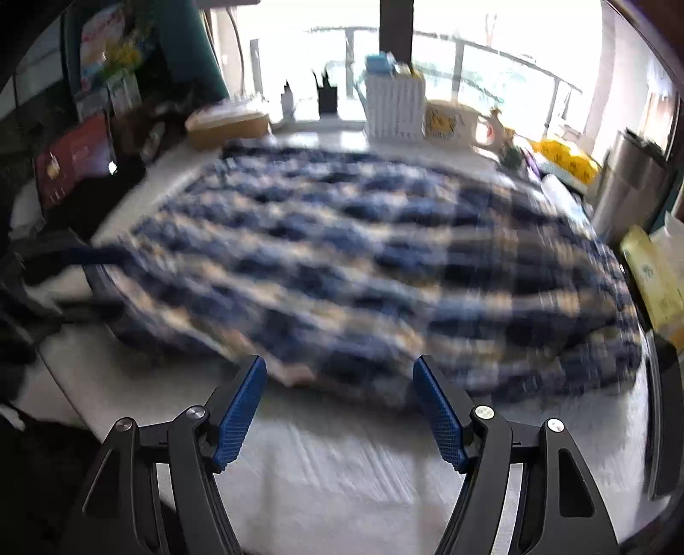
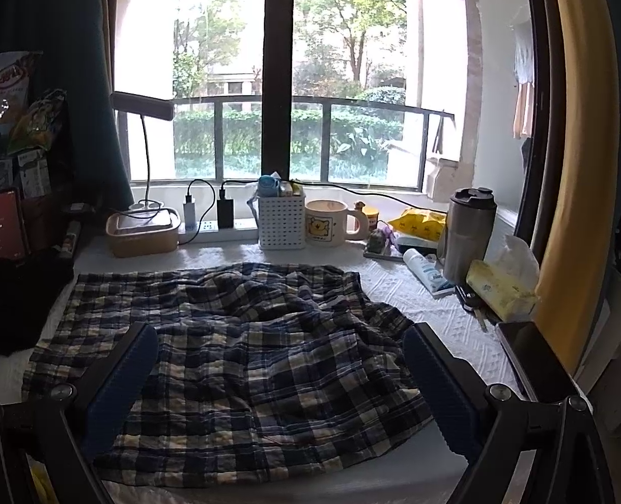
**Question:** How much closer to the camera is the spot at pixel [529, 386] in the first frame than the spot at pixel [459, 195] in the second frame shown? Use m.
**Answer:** 0.371 meters

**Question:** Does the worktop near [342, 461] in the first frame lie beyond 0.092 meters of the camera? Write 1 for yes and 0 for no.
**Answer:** 1

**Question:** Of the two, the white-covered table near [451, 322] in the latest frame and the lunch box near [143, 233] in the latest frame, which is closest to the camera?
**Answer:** The white-covered table

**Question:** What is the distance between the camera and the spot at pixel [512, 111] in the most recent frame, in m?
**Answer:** About 1.553 meters

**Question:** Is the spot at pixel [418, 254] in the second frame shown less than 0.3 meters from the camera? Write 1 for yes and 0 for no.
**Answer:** 0

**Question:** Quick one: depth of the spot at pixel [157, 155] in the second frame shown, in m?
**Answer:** About 1.994 meters

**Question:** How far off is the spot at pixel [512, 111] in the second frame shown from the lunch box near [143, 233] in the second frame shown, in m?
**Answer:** About 2.116 meters

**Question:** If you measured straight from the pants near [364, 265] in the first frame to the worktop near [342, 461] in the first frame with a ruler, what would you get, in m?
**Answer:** About 0.125 meters

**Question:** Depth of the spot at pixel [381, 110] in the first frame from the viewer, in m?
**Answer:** About 0.339 meters

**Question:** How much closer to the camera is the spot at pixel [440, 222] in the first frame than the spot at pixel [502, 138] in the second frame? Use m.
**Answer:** 1.532 meters

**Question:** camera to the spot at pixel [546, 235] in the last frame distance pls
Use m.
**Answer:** About 0.625 meters

